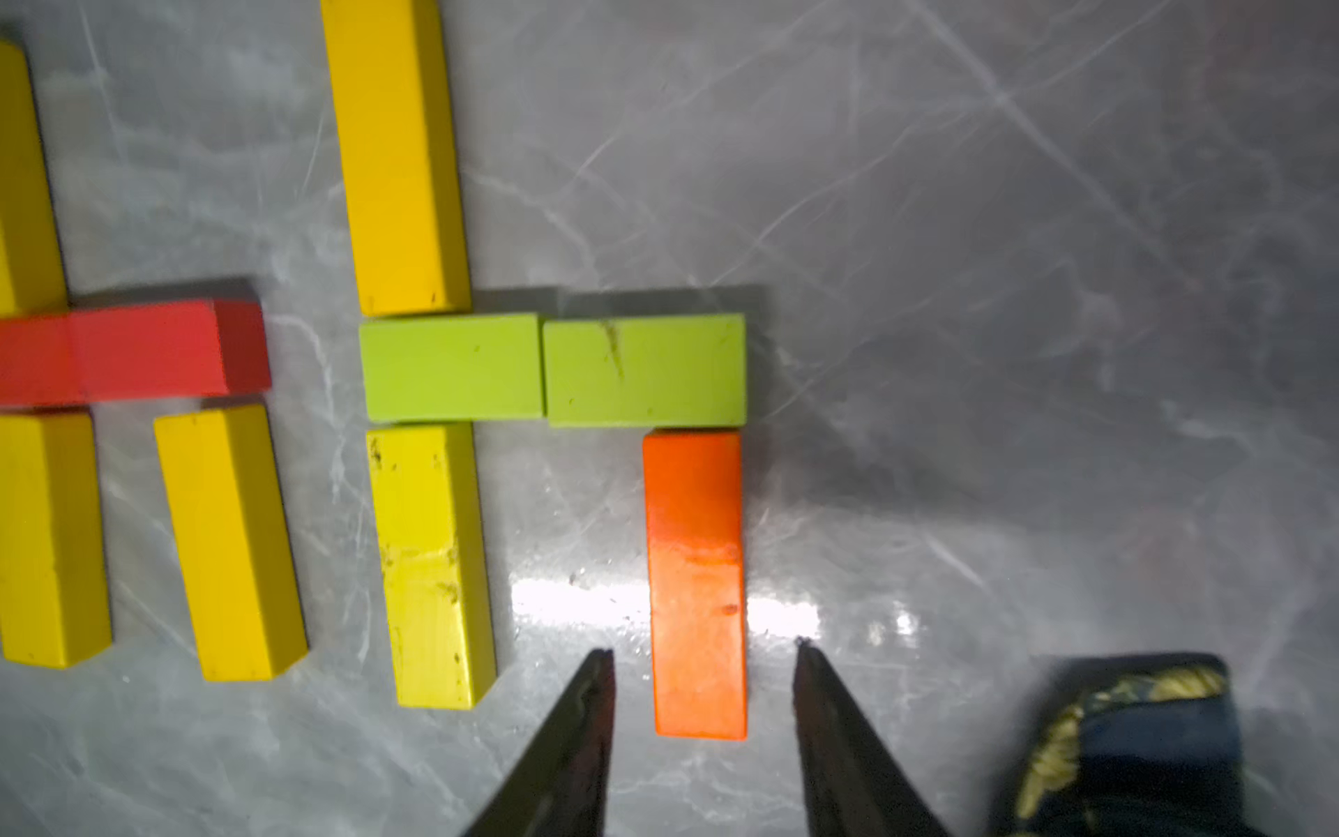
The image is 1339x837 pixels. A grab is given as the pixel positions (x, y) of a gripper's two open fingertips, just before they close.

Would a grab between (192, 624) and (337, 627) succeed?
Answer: Yes

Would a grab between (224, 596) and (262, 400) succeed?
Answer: No

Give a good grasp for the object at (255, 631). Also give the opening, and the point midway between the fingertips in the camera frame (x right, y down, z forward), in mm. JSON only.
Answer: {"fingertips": [[159, 502], [331, 501]], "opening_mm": 75, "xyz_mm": [-164, 31, 175]}

